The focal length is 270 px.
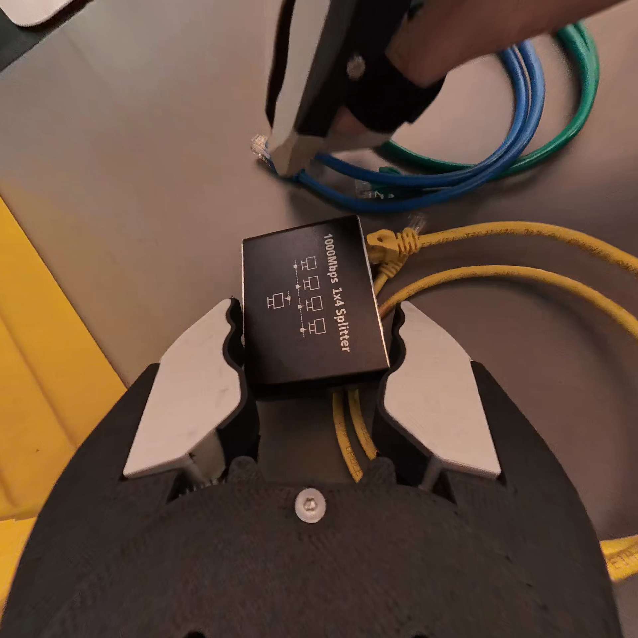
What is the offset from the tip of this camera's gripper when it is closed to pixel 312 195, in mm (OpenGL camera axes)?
(-3, 71, -28)

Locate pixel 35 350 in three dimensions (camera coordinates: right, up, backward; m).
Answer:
(-0.130, -0.014, -0.122)

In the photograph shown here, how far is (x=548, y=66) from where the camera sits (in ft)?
0.557

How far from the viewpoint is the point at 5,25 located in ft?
0.817

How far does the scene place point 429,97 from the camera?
10.9 cm

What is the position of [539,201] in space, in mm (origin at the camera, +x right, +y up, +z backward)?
(126, 67, -153)

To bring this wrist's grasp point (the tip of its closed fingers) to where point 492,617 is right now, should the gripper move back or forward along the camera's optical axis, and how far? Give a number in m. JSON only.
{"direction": "back", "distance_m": 0.106}

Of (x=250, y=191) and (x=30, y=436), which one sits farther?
(x=250, y=191)

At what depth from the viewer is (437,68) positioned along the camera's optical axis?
0.097 meters

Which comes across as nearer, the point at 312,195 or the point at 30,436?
the point at 30,436

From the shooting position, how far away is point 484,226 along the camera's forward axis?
144mm

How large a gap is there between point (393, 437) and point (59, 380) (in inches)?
5.73

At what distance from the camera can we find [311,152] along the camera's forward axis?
0.418ft

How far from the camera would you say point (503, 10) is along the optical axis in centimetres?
8.3

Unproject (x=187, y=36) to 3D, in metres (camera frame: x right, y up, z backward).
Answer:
(-0.106, 0.228, -0.216)

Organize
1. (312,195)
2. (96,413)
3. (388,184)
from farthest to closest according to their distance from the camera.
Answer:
(312,195) → (388,184) → (96,413)

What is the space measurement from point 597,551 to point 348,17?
13.0 cm

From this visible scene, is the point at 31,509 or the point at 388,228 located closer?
the point at 31,509

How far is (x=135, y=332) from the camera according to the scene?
6.61 inches

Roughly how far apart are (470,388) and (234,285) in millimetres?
137

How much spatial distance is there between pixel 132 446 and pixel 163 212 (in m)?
0.170

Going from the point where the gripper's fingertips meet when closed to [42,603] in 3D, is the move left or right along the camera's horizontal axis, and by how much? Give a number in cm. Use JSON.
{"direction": "left", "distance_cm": 4.3}

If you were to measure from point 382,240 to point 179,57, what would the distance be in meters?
0.231

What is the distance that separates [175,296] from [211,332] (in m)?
0.086

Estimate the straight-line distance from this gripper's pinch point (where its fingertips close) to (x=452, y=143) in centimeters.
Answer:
13.3

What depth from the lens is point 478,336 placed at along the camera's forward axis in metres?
0.142

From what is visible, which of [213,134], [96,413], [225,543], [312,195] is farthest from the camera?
[213,134]
